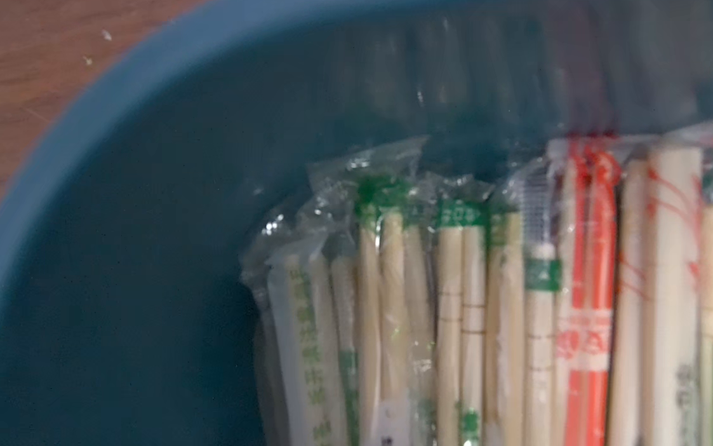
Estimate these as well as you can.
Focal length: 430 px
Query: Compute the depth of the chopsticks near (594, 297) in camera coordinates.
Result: 8.3 centimetres
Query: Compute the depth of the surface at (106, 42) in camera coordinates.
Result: 11.3 centimetres
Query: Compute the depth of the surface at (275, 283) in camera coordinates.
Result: 9.5 centimetres
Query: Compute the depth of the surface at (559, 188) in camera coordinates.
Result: 8.4 centimetres
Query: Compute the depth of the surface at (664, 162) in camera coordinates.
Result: 8.1 centimetres
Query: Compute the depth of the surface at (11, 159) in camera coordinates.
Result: 11.6 centimetres
